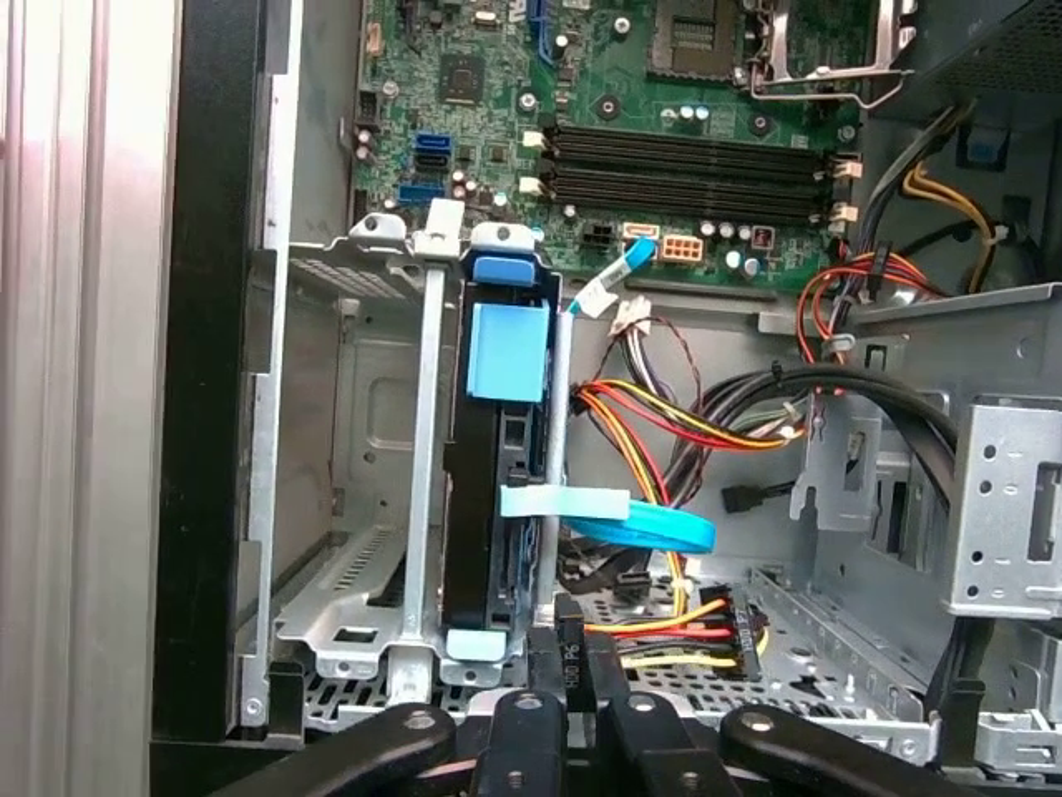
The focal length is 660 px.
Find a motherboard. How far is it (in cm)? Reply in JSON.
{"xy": [599, 123], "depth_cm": 31.8}
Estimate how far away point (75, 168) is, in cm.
32.8
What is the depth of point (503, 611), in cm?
19.1
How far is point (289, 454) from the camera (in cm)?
25.2
